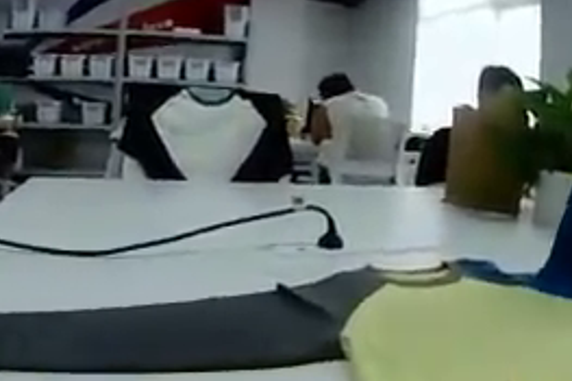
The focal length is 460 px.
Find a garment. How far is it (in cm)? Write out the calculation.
Pixel: (179, 133)
Edge pixels: (123, 133), (286, 138)
Span in pixels = sqrt((286 - 123)^2 + (138 - 133)^2) = 163 px
Physical span ≈ 45.5 cm
Depth = focal length * physical span / span in pixels = 460 * 45.5 / 163 = 128.4 cm
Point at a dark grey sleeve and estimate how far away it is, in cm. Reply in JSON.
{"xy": [283, 327], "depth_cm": 38.5}
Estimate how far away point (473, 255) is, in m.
0.645
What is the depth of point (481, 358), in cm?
33.3
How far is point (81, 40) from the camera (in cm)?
484.9
